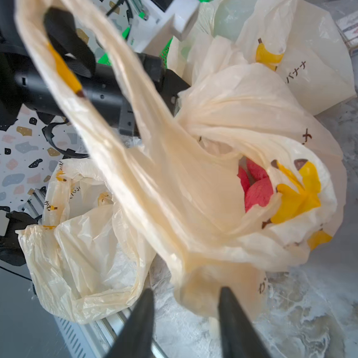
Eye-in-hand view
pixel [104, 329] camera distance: 37.9 centimetres
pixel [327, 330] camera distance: 23.2 centimetres
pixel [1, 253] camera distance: 42.4 centimetres
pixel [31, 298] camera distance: 51.6 centimetres
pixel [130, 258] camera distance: 38.3 centimetres
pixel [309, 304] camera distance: 24.9 centimetres
